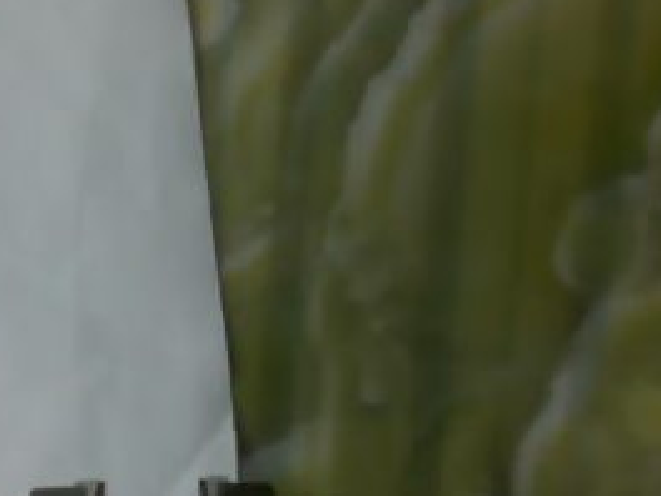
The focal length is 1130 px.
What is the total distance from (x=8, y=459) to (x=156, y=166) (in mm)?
86

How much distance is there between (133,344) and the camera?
294 millimetres

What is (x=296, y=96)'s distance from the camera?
295mm

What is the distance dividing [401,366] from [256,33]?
9.5 cm

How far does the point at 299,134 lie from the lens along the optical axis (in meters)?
0.296

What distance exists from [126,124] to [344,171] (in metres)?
0.058

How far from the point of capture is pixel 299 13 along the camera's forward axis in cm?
29.3

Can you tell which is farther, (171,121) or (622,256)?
(622,256)

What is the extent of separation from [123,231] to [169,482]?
0.067m

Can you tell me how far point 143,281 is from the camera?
293 millimetres

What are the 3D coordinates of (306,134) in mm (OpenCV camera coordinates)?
(-6, -30, 296)

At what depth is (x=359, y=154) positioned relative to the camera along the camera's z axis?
29.8 centimetres

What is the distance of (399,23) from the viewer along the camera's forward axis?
0.974ft

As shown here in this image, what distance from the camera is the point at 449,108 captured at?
30.1 cm

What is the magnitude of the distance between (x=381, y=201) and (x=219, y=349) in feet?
0.189

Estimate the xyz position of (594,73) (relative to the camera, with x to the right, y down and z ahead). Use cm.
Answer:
(6.8, -4.5, 30.5)

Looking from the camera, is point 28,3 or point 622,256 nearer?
point 28,3

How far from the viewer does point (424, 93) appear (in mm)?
299

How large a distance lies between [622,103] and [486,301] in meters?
0.062

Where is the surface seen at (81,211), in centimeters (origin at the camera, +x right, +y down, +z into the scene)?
(-6.4, -0.9, 28.9)
